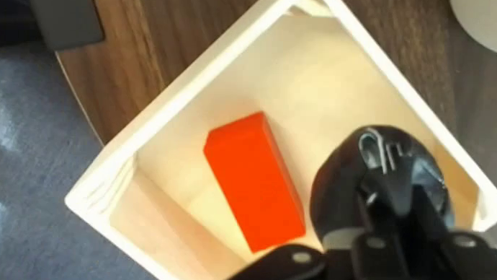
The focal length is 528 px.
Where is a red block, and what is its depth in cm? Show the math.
Position in the image: (255, 184)
Edges: (224, 196), (287, 170)
Size in the image = sqrt((287 - 224)^2 + (196 - 170)^2) = 68 px
Real size: about 3.2 cm
Distance from the camera = focal length * real size / size in the image = 528 * 3.2 / 68 = 24.8 cm
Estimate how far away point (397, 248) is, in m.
0.126
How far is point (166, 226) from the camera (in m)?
0.251
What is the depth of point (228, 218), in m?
0.282
